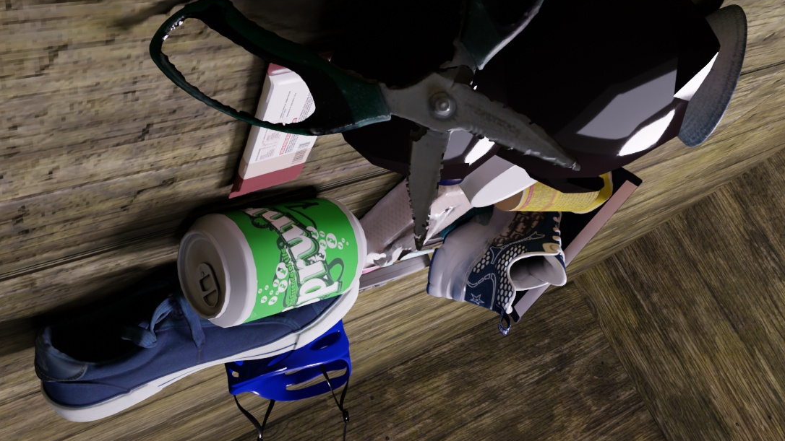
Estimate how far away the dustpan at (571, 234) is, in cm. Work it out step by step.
Edges: (637, 176), (512, 316)
True span ~ 27.0 cm
Span in pixels = sqrt((637 - 512)**2 + (316 - 176)**2) = 188 px
Focal length ~ 660 px
Depth = focal length * true span / span in pixels = 660 * 27.0 / 188 = 94.8 cm
